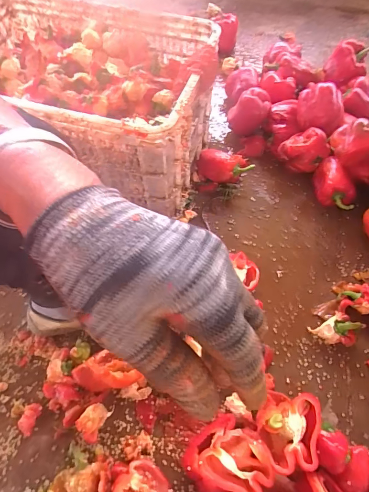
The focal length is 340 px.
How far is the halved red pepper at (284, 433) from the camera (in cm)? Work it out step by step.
Edge pixels: (283, 394), (283, 475)
True span ≈ 12.4 cm
Apparent span = 475 − 394 = 81 px
Distance from the camera = focal length × true span / apparent span = 340 × 12.4 / 81 = 52.0 cm
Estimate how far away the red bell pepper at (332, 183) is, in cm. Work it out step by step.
Edge pixels: (332, 155), (332, 206)
True span ≈ 11.8 cm
Apparent span = 206 − 155 = 51 px
Distance from the camera = focal length × true span / apparent span = 340 × 11.8 / 51 = 78.7 cm
